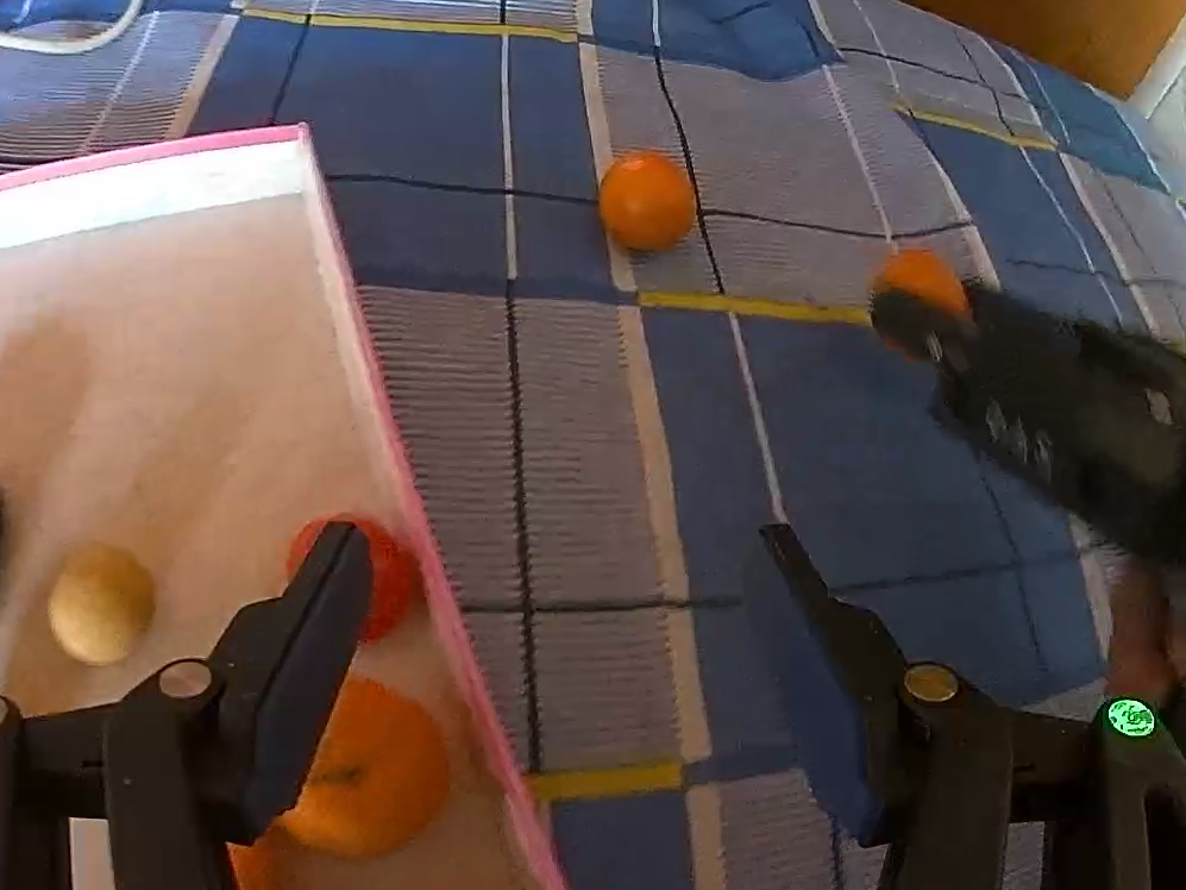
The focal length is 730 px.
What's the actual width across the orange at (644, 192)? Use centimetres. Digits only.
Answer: 3.5
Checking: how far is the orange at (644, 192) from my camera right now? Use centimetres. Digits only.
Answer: 25.0
